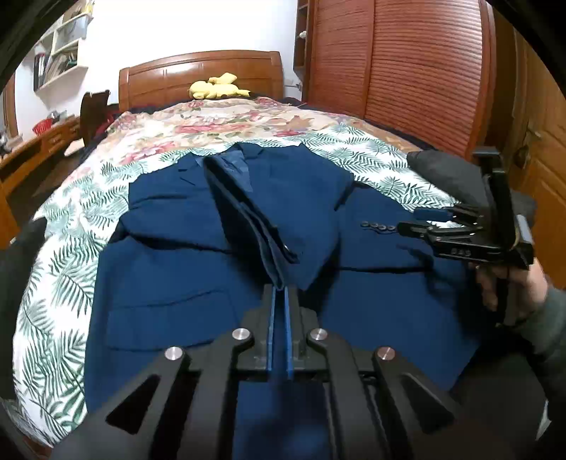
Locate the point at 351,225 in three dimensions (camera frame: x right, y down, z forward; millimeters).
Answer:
(102, -15, 302)

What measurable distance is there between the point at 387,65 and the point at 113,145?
142.6cm

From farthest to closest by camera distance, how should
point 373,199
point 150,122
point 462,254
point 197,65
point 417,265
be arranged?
point 197,65, point 150,122, point 373,199, point 417,265, point 462,254

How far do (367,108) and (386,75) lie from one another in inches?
9.81

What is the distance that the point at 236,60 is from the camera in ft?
4.62

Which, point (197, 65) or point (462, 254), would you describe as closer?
point (462, 254)

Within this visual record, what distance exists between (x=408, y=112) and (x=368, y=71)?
37.0cm

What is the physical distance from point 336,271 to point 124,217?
29.9cm

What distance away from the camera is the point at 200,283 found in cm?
19.9

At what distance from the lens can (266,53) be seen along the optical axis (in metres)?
1.47

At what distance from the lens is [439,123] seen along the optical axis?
646mm

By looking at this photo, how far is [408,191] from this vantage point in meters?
0.43

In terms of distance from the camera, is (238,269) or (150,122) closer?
(238,269)

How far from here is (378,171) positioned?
50.6cm

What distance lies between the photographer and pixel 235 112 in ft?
3.97

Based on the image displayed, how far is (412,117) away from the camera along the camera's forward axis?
765mm

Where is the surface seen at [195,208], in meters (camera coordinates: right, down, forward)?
(-0.134, -0.042, 0.320)

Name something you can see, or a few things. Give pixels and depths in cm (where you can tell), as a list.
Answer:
- wardrobe [406,59]
- wooden headboard [197,78]: 135.4 cm
- dark blue suit jacket [169,269]: 21.0 cm
